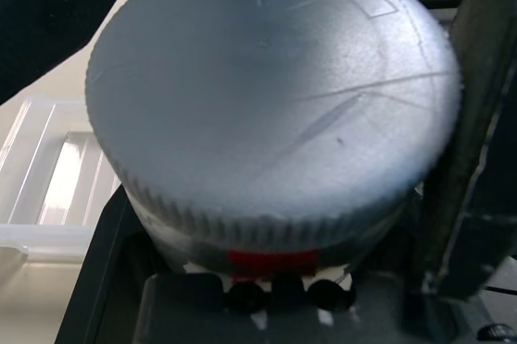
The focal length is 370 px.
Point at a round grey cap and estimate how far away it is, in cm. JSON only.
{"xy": [267, 113], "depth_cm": 5.5}
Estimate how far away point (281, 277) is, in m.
0.061
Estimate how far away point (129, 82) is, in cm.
6.0
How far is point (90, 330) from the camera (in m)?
0.063
